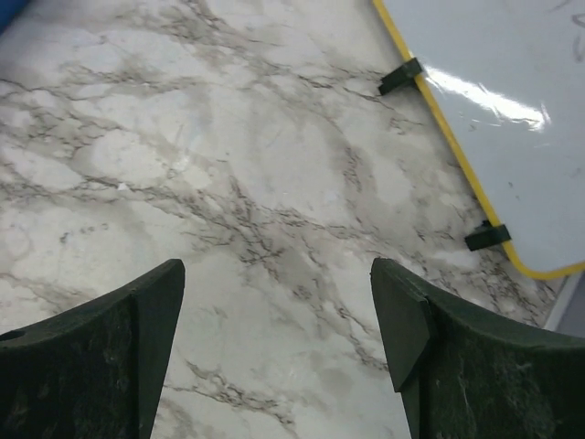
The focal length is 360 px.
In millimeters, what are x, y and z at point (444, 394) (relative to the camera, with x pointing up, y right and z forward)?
(-40, 35, 82)

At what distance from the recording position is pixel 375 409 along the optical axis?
298 millimetres

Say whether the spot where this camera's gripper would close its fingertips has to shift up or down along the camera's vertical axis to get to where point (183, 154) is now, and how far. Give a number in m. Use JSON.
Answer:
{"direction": "up", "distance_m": 0.076}

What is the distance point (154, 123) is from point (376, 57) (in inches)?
8.02

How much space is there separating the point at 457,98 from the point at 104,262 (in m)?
0.32

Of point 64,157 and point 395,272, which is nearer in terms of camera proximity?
point 395,272

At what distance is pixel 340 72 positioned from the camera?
12.45 inches

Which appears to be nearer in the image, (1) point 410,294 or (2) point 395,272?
(1) point 410,294

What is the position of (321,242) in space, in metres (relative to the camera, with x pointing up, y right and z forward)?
(-0.018, 0.023, 0.307)

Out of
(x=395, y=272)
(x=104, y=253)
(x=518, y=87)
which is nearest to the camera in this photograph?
(x=395, y=272)

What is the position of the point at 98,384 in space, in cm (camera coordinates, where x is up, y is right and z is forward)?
(-3.7, -4.5, 8.1)

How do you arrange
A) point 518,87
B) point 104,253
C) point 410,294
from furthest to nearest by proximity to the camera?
point 104,253 → point 518,87 → point 410,294

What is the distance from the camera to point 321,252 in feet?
1.00

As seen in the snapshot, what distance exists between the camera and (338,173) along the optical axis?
0.31 meters

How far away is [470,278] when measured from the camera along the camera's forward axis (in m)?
0.31

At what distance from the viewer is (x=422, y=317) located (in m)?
0.09

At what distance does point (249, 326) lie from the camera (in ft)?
0.99

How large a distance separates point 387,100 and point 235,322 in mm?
232

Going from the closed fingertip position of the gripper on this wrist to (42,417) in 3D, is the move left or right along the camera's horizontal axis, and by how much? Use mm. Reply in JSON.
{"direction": "left", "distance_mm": 39}

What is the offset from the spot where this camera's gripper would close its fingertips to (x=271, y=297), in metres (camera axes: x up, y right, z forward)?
(-0.046, -0.013, 0.154)

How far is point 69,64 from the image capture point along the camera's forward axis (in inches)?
12.35

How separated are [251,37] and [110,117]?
5.62 inches

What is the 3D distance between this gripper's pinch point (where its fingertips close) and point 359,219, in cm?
17.2

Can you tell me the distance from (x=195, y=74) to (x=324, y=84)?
0.375ft

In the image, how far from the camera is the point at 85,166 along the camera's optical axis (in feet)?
1.01

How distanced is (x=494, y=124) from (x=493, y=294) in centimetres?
14.1

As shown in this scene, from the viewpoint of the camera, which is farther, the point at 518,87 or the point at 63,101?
the point at 63,101
